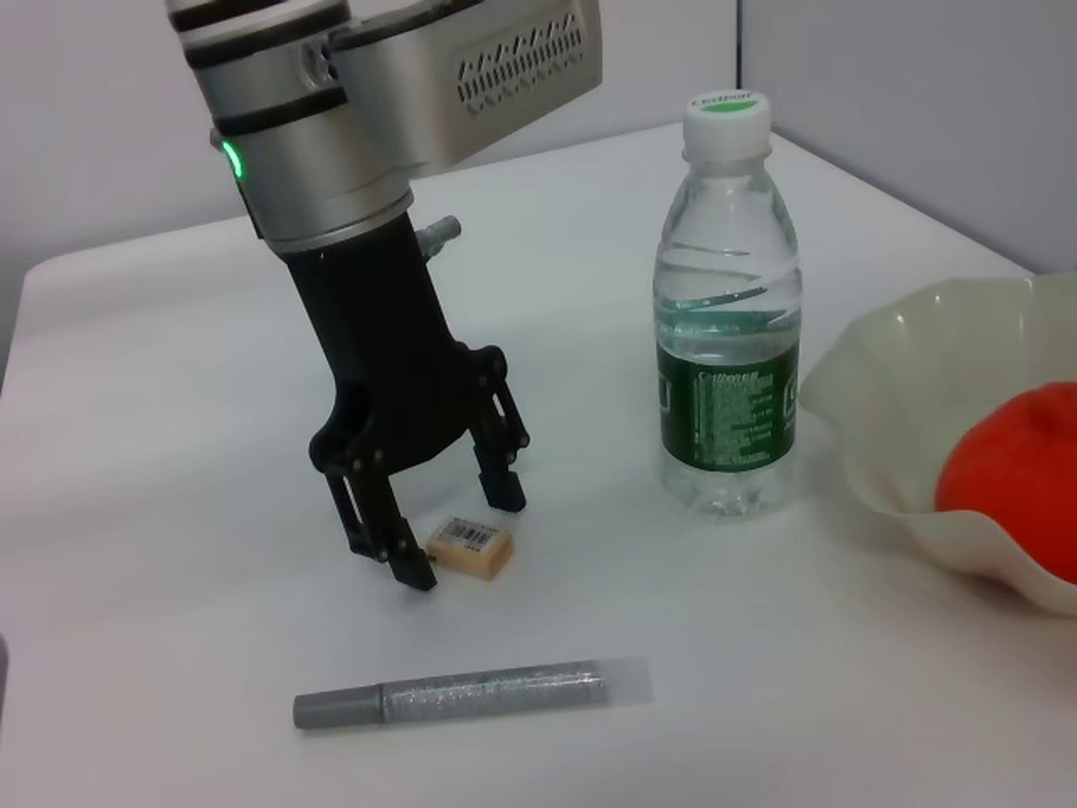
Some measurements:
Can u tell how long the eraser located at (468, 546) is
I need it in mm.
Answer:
36 mm.
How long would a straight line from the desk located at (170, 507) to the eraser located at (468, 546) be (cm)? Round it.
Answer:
16 cm.
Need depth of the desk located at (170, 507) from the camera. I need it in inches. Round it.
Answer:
20 in.
